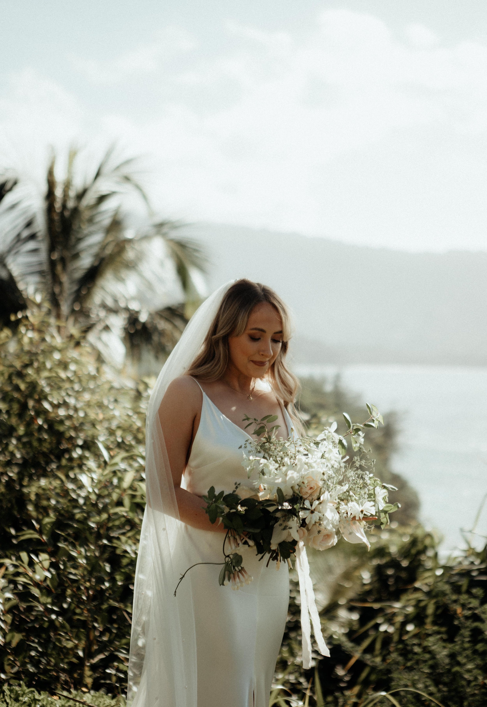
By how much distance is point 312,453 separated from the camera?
6.97 ft

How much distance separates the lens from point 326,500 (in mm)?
2008

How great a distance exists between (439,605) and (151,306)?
24.0 ft

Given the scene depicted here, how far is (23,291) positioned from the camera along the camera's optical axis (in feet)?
28.5

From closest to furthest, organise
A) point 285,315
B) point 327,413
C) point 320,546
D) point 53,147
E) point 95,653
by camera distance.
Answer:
point 320,546
point 285,315
point 95,653
point 327,413
point 53,147

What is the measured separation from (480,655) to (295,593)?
1.29 metres

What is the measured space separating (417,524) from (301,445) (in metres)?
3.13

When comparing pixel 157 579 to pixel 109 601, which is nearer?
pixel 157 579

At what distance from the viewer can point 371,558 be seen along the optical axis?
480 centimetres

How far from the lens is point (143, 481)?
3.43 m

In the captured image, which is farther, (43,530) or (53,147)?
(53,147)

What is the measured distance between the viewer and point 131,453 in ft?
11.1

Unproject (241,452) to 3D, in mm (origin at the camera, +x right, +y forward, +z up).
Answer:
(-10, 2326, -395)

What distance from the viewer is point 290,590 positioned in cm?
404

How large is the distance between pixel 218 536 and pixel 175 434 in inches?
17.1

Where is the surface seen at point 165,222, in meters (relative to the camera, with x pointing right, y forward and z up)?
(-1.26, 9.42, 2.12)

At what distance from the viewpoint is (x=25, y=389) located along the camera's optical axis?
4.09 metres

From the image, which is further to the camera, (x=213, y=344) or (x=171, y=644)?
(x=213, y=344)

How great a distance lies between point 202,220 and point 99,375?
18.9 feet

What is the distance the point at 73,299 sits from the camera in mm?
9391

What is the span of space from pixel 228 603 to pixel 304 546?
38cm

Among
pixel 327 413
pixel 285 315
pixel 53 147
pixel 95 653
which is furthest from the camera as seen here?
pixel 53 147

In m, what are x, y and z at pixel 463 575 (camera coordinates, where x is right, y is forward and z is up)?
(1.34, 3.56, -1.35)
